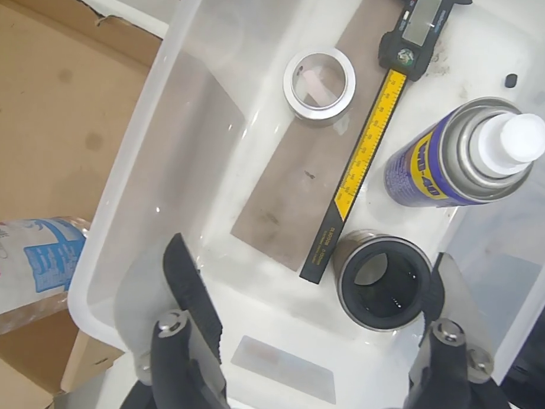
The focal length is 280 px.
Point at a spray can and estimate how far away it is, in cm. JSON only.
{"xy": [479, 155], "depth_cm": 10.8}
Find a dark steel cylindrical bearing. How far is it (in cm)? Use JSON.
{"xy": [381, 272], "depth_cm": 20.5}
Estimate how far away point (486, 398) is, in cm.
7.9
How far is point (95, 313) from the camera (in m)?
0.127
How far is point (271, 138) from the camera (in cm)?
20.9
